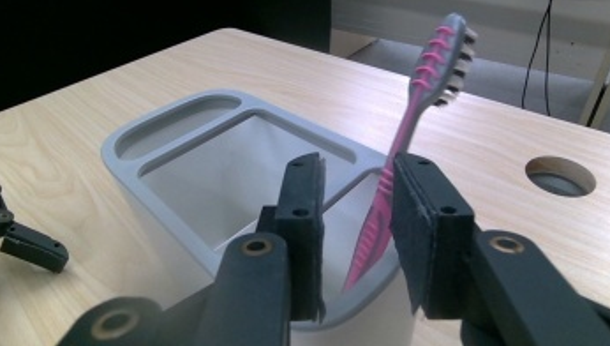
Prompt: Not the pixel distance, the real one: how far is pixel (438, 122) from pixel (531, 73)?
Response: Around 124 cm

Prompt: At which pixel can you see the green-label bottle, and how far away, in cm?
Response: Green-label bottle not visible

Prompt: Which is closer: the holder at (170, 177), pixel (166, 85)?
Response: The holder at (170, 177)

